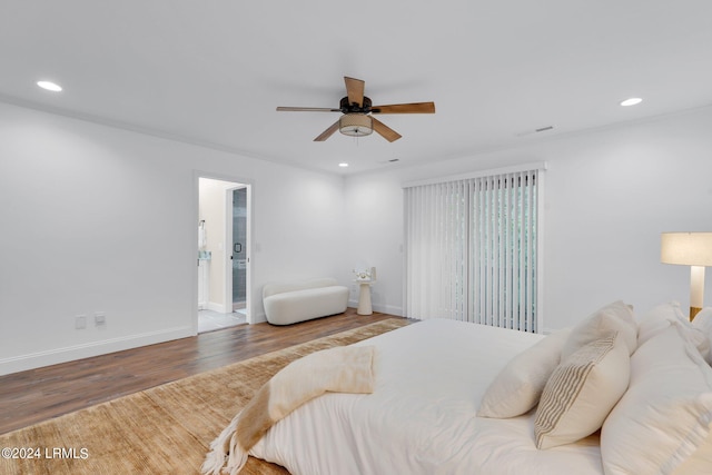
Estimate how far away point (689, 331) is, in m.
1.697
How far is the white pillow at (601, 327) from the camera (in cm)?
148.6
